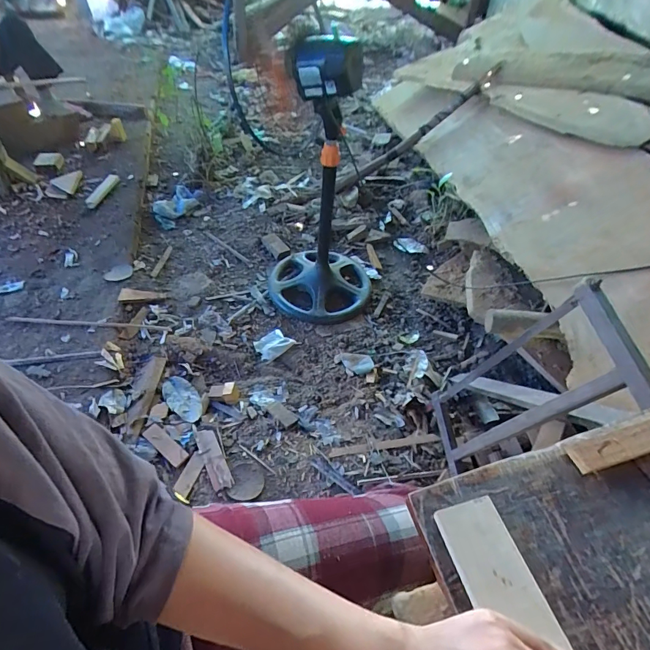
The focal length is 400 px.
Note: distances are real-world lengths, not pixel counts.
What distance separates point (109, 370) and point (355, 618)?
3.793 ft

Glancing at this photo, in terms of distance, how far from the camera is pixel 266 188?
2.011 metres

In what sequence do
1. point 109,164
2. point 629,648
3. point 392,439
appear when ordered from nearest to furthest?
point 629,648 → point 392,439 → point 109,164

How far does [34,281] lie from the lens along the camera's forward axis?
1.476 meters

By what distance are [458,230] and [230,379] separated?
1113 mm

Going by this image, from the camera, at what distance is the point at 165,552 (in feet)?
0.971

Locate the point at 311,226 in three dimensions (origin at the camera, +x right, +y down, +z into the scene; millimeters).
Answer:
(-64, -459, 1851)

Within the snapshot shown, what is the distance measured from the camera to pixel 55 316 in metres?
1.326

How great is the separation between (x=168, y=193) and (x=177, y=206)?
110mm

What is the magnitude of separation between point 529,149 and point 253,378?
54.71 inches

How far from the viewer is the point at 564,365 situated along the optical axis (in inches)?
44.47

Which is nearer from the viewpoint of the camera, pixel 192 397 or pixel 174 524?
pixel 174 524

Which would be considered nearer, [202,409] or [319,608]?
[319,608]

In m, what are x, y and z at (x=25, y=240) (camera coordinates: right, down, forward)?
(-1.223, -0.344, 1.617)

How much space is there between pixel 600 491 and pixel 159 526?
1.193 feet

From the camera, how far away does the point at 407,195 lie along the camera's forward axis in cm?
214.3

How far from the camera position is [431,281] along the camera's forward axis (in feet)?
4.987

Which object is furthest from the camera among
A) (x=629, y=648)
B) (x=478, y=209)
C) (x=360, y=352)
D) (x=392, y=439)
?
(x=478, y=209)

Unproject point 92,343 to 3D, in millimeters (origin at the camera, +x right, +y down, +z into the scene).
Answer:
(-762, 59, 1300)

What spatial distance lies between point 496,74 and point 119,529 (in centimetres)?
251.5

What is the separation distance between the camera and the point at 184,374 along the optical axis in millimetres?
1234

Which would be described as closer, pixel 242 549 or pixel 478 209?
pixel 242 549

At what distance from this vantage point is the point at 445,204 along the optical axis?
5.877ft
